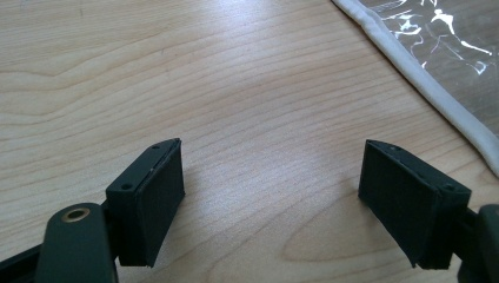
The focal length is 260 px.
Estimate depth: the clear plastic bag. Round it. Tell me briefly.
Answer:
The z-distance from the camera to the clear plastic bag is 15 centimeters.
